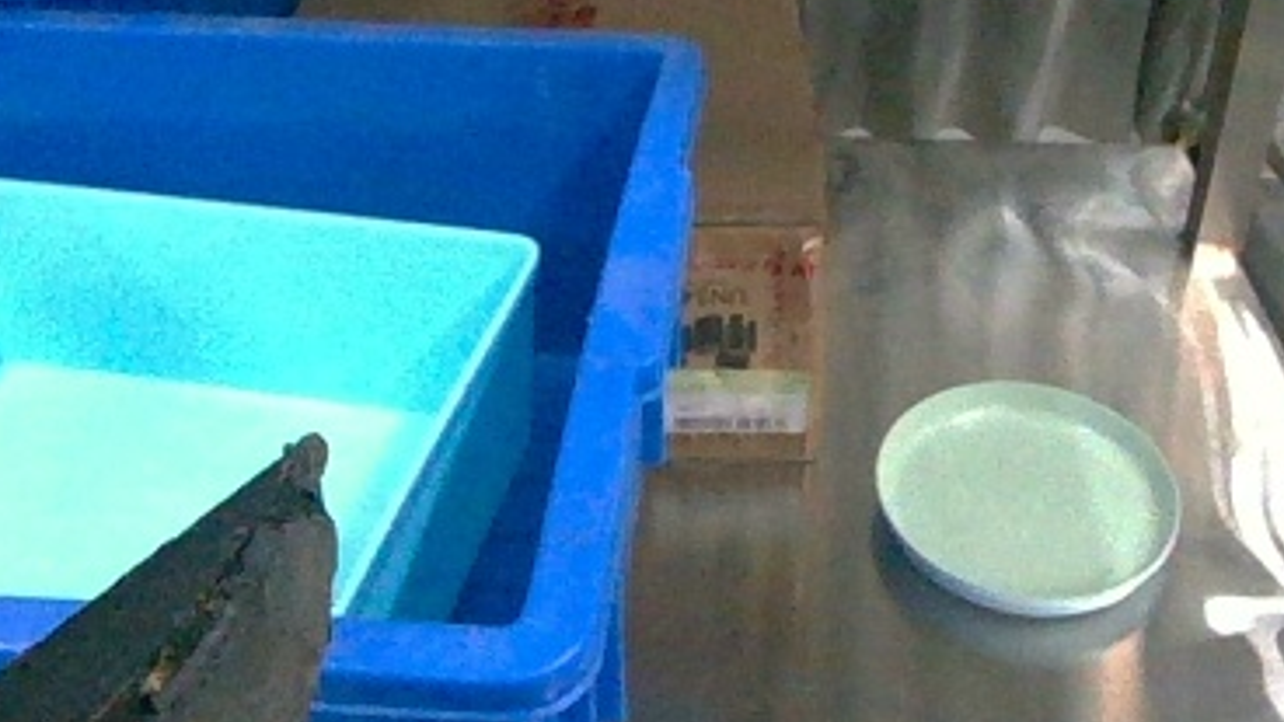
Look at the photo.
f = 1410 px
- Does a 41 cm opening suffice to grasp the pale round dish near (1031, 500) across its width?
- Yes.
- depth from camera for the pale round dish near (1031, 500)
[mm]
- Maybe 864 mm.
